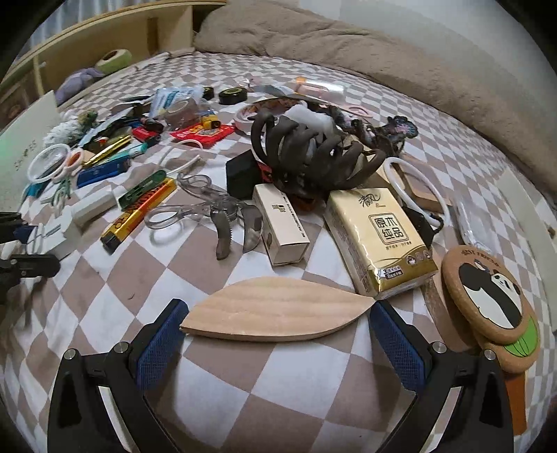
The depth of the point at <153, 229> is 13.7 cm.
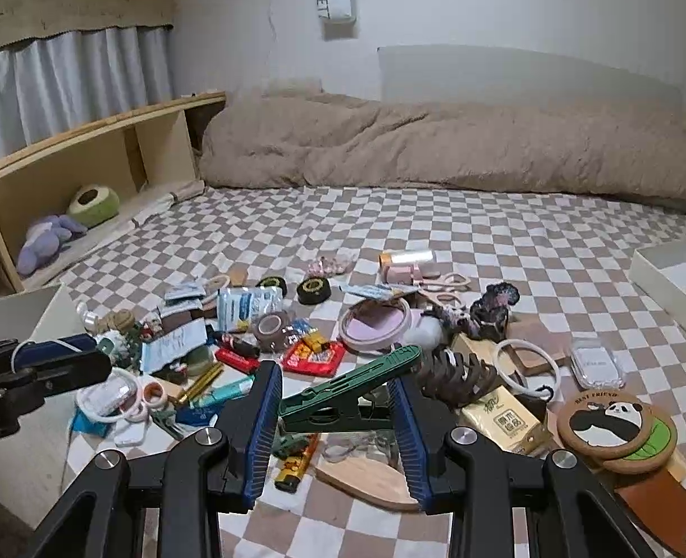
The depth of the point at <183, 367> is 37.1 cm.
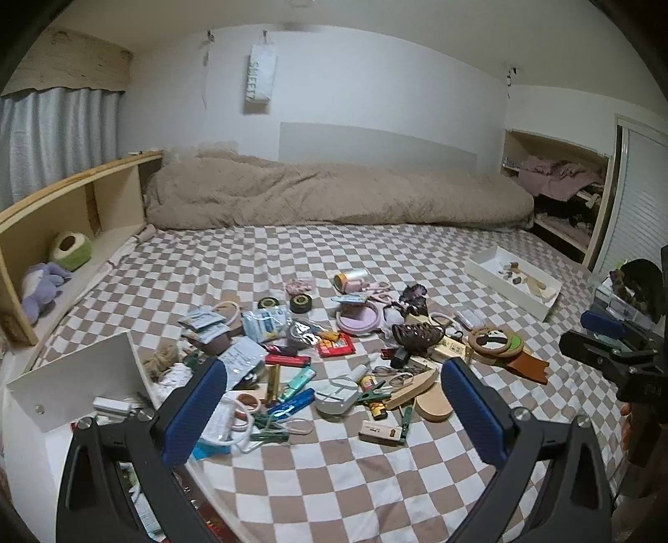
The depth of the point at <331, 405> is 32.2 cm.
